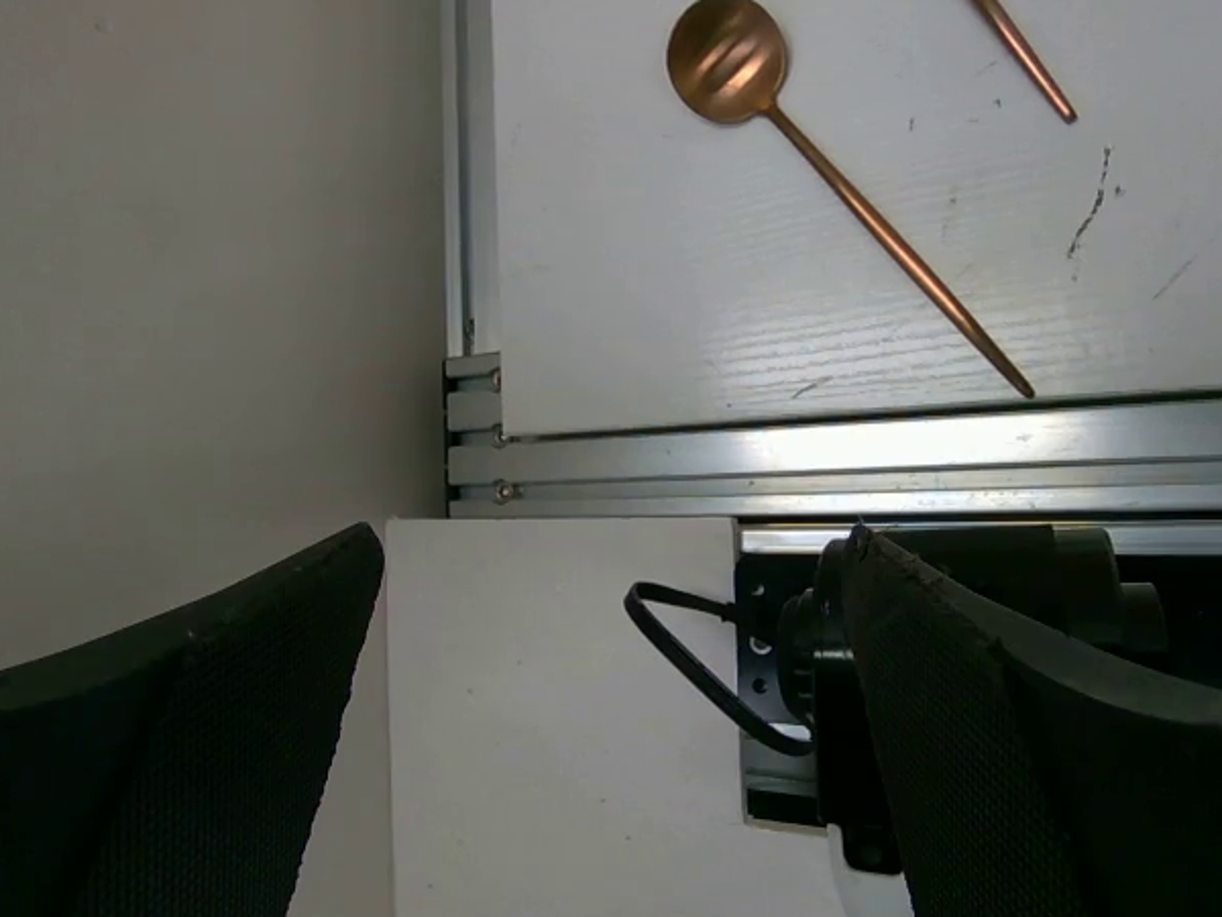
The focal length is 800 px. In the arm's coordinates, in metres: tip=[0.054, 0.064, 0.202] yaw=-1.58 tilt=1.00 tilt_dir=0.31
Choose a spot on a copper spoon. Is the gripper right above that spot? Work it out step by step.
Copper spoon: pixel (726, 58)
Going straight down, the gripper lands at: (839, 507)
Gap right in the image ≈ -0.039 m
Gap up in the image ≈ 0.187 m
Image right, in the arm's axes = (cos(yaw), sin(yaw)) = (cos(-1.58), sin(-1.58)) = (-0.009, -1.000)
Image up, in the arm's axes = (-sin(yaw), cos(yaw)) = (1.000, -0.009)
Move = gap right · image right + gap up · image up = -0.039 · (-0.009, -1.000) + 0.187 · (1.000, -0.009) = (0.187, 0.037) m
Target = tip + move = (0.054, 0.064) + (0.187, 0.037) = (0.241, 0.101) m
Distance to move = √(0.187² + 0.037²) = 0.191 m
Lined up (within 0.02 m)? 0.191 ≥ 0.02, so no
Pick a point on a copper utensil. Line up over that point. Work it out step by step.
Copper utensil: pixel (996, 17)
Going straight down, the gripper lands at: (839, 507)
Gap right in the image ≈ 0.063 m
Gap up in the image ≈ 0.187 m
Image right, in the arm's axes = (cos(yaw), sin(yaw)) = (cos(-1.58), sin(-1.58)) = (-0.009, -1.000)
Image up, in the arm's axes = (-sin(yaw), cos(yaw)) = (1.000, -0.009)
Move = gap right · image right + gap up · image up = 0.063 · (-0.009, -1.000) + 0.187 · (1.000, -0.009) = (0.186, -0.065) m
Target = tip + move = (0.054, 0.064) + (0.186, -0.065) = (0.240, -0.001) m
Distance to move = √(0.186² + (-0.065)²) = 0.197 m
Lined up already (within 0.02 m)? 0.197 ≥ 0.02, so no
